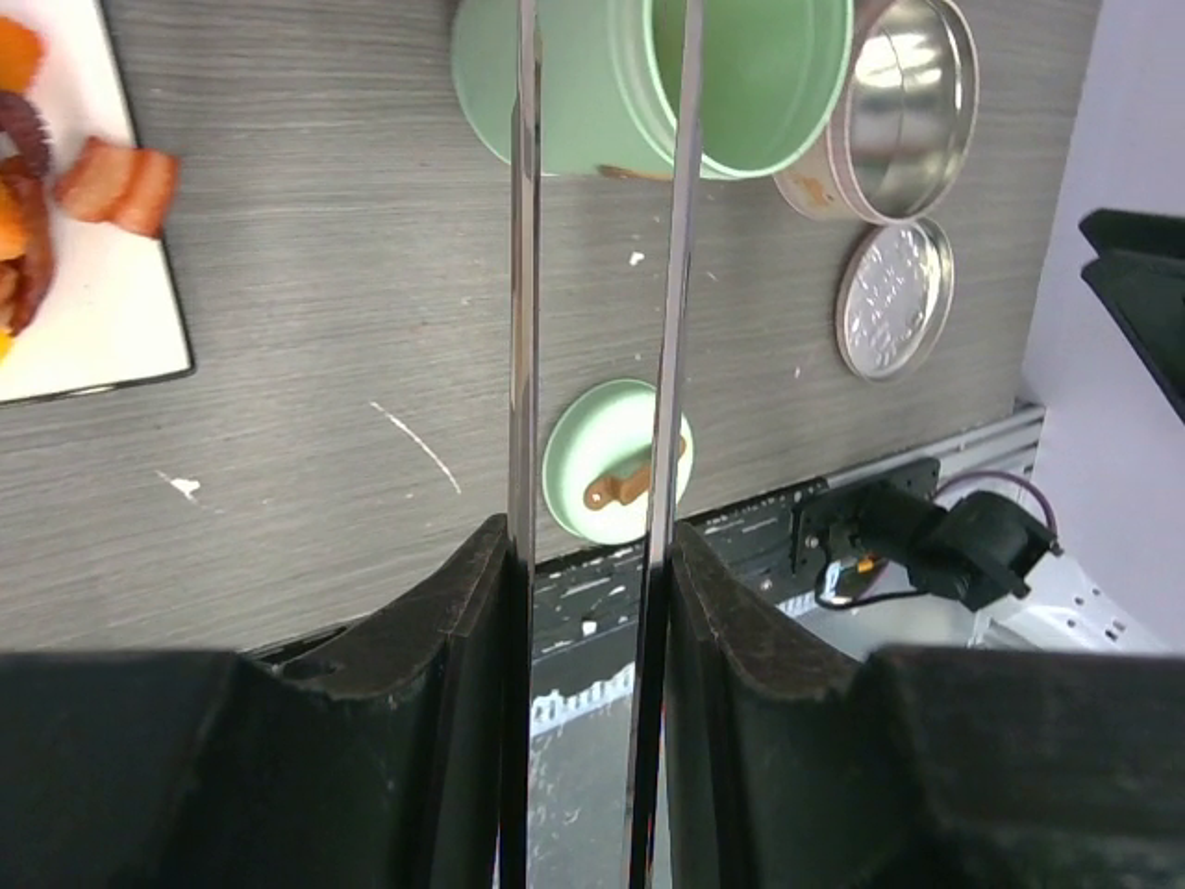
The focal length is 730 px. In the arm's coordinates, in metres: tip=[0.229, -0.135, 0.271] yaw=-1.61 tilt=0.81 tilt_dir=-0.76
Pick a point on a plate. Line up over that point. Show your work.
Plate: at (108, 328)
Going straight down, the gripper lands at: (289, 348)
Error right in the image ~ -0.074 m
Error up in the image ~ 0.018 m
Image right, in the arm's axes = (cos(yaw), sin(yaw)) = (cos(-1.61), sin(-1.61)) = (-0.039, -0.999)
Image up, in the arm's axes = (-sin(yaw), cos(yaw)) = (0.999, -0.039)
Move = error right * image right + error up * image up = -0.074 * (-0.039, -0.999) + 0.018 * (0.999, -0.039) = (0.021, 0.073) m
Goal = tip + move = (0.229, -0.135) + (0.021, 0.073) = (0.250, -0.062) m
Distance to move = sqrt(0.021**2 + 0.073**2) = 0.076 m
Lined up already (within 0.02 m)? 0.076 >= 0.02, so no
